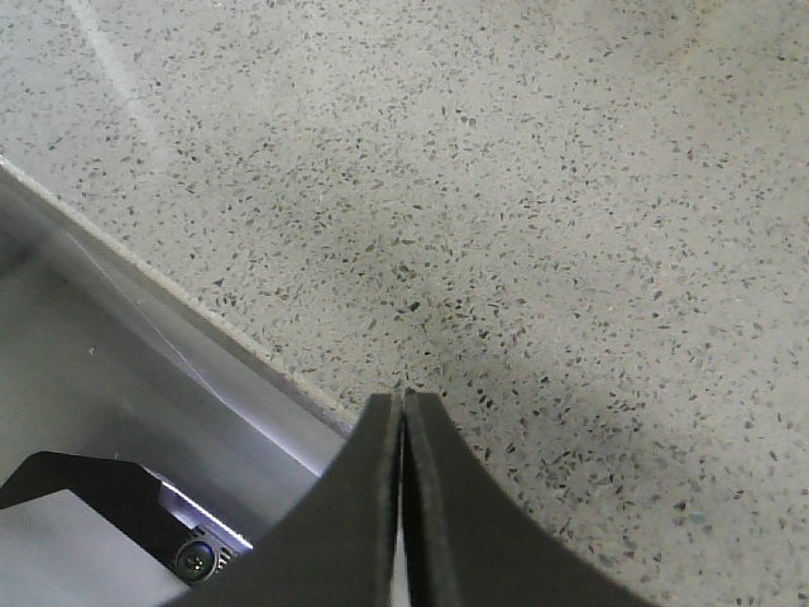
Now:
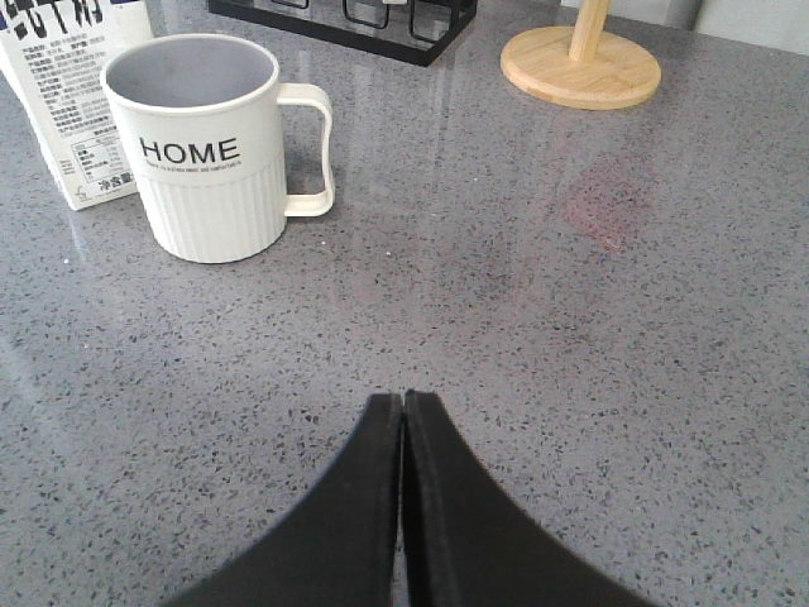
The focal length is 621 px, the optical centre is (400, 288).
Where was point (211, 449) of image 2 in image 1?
[355, 135]
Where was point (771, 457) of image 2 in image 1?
out of view
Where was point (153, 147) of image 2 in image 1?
out of view
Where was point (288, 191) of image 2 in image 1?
out of view
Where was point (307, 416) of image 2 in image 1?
[463, 117]
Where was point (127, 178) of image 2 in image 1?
out of view
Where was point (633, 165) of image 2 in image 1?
out of view
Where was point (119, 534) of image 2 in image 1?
[259, 203]
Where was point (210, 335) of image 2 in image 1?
[356, 11]
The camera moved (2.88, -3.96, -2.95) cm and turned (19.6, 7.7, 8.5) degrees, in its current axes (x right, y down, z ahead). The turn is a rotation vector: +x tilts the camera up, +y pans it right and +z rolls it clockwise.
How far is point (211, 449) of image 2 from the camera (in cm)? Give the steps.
Same point in image 1: (355, 135)
Lens distortion: small
Corrected for the turn = (355, 135) rotated by (-19.6, -7.7, -8.5) degrees = (265, 364)
Disparity in y = 364 - 449 = -85 px
Pixels from centre = 364 - 288 = 76 px
Depth = (focal length × move down - pixels from centre × move ahead) / disparity = (621 × (-3.96) - 76 × (-2.95)) / (-85) = (-2459.16 - (-224.2)) / (-85) = -2234.96 / (-85) = 26.3 cm
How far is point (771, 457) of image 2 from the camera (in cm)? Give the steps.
Same point in image 1: out of view, so can't triangulate
Depth ≈ 27.8 cm
